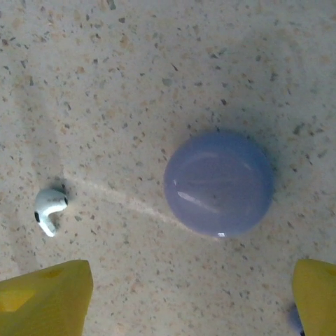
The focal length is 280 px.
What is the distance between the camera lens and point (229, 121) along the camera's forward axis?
0.124 m

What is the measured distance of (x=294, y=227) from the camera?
0.437 ft

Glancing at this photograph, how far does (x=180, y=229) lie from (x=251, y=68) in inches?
3.49

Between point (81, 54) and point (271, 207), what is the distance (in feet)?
0.385

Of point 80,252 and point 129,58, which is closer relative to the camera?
point 129,58

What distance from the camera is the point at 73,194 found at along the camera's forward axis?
15.9 centimetres

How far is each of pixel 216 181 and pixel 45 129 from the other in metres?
0.095

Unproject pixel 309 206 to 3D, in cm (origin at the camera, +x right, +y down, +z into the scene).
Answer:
(6.8, 1.9, 12.8)

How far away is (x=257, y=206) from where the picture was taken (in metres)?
0.119

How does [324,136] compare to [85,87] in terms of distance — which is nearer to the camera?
[324,136]

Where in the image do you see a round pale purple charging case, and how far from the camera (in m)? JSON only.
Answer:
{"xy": [219, 183], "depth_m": 0.120}

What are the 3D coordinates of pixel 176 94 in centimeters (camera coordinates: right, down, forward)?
(0.4, -3.4, 12.6)

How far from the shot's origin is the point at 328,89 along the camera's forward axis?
0.359 feet

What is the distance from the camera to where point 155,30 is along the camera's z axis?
119 millimetres

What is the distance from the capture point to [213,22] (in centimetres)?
11.3

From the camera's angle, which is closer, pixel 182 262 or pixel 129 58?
pixel 129 58

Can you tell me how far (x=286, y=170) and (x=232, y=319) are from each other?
100mm

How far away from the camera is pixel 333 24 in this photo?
10.2 cm
